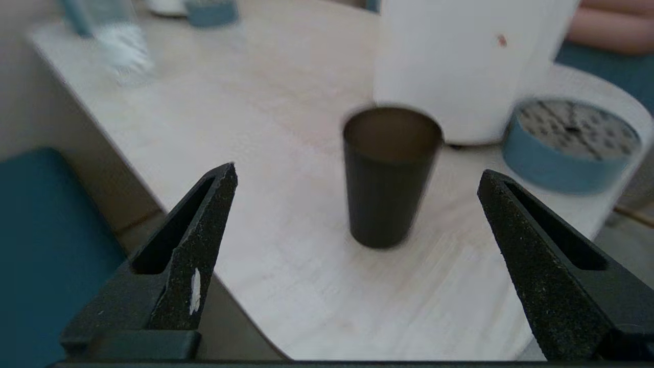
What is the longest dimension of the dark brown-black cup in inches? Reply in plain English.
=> At its longest, the dark brown-black cup measures roughly 5.3in.
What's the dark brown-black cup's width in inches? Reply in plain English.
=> Width-wise, the dark brown-black cup comes in at 2.7in.
